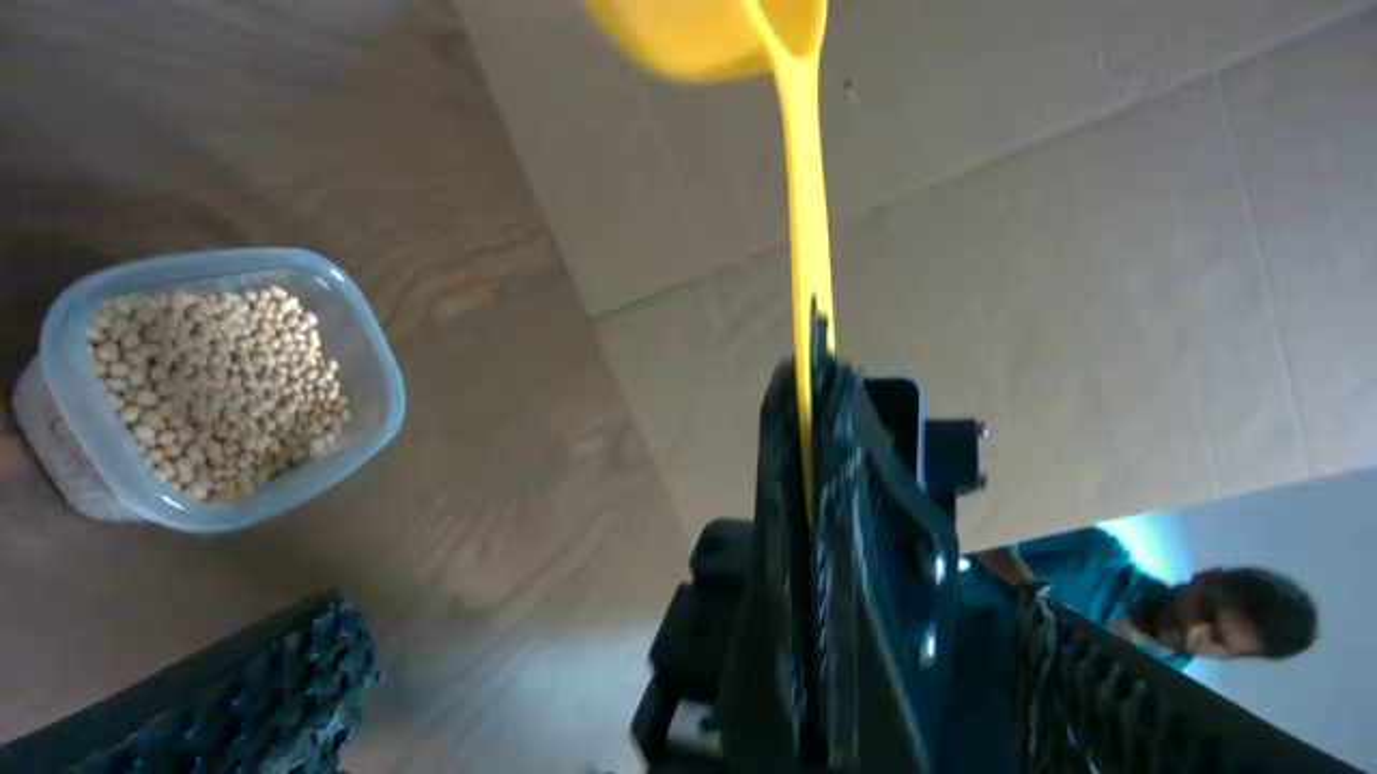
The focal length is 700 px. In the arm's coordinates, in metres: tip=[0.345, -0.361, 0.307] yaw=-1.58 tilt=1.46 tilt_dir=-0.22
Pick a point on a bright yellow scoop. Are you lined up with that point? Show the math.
Bright yellow scoop: pixel (704, 41)
Where the gripper would land if lowered straight down: left of the picture
Error right in the picture ≈ -0.054 m (measured parallel to the ground, though from here the point appears right of the landing spot)
Error up in the picture ≈ 0.052 m
Picture right, in the arm's axes = (cos(yaw), sin(yaw)) = (cos(-1.58), sin(-1.58)) = (-0.009, -1.000)
Picture up, in the arm's axes = (-sin(yaw), cos(yaw)) = (1.000, -0.009)
Move = error right * picture right + error up * picture up = -0.054 * (-0.009, -1.000) + 0.052 * (1.000, -0.009) = (0.052, 0.054) m
New position = tip + move = (0.345, -0.361) + (0.052, 0.054) = (0.397, -0.307) m
Distance to move = sqrt(0.052^2 + 0.054^2) = 0.075 m
Lined up (within 0.02 m)? 0.075 >= 0.02, so no
